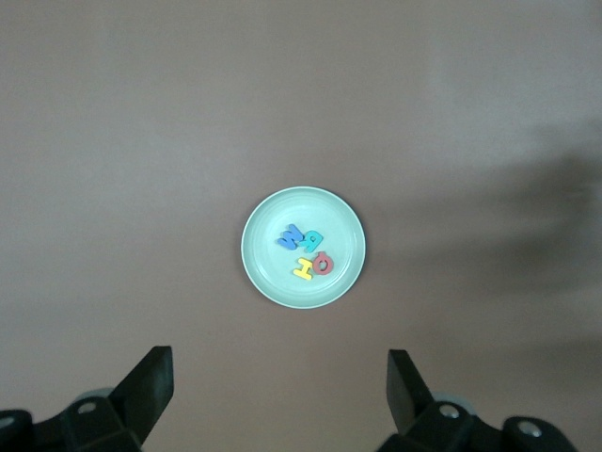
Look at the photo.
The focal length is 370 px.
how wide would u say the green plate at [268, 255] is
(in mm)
202
